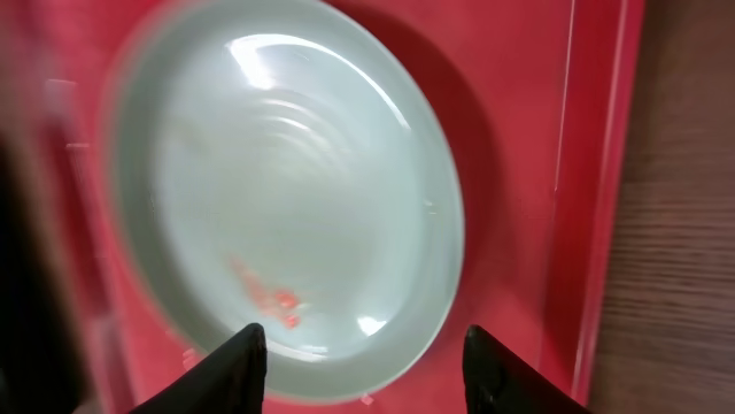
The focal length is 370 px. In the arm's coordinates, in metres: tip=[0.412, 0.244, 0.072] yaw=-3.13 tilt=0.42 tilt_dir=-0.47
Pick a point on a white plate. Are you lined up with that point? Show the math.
White plate: pixel (284, 185)
Where the gripper would land: (425, 253)
Offset right in the image ~ -0.068 m
Offset up in the image ~ 0.024 m
Image right, in the arm's axes = (cos(yaw), sin(yaw)) = (cos(-3.13), sin(-3.13)) = (-1.000, -0.012)
Image up, in the arm's axes = (-sin(yaw), cos(yaw)) = (0.012, -1.000)
Move = offset right * image right + offset up * image up = -0.068 * (-1.000, -0.012) + 0.024 * (0.012, -1.000) = (0.068, -0.023) m
Goal = tip + move = (0.412, 0.244) + (0.068, -0.023) = (0.480, 0.221) m
Distance to move = sqrt(0.068**2 + (-0.023)**2) = 0.072 m
Lined up (within 0.02 m)? 0.072 >= 0.02, so no
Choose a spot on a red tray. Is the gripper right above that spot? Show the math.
Red tray: pixel (519, 64)
Where the gripper would land: (425, 253)
Offset right in the image ~ 0.030 m
Offset up in the image ~ 0.074 m
Image right, in the arm's axes = (cos(yaw), sin(yaw)) = (cos(-3.13), sin(-3.13)) = (-1.000, -0.012)
Image up, in the arm's axes = (-sin(yaw), cos(yaw)) = (0.012, -1.000)
Move = offset right * image right + offset up * image up = 0.030 * (-1.000, -0.012) + 0.074 * (0.012, -1.000) = (-0.029, -0.074) m
Goal = tip + move = (0.412, 0.244) + (-0.029, -0.074) = (0.383, 0.170) m
Distance to move = sqrt((-0.029)**2 + (-0.074)**2) = 0.079 m
Lined up (within 0.02 m)? 0.079 >= 0.02, so no
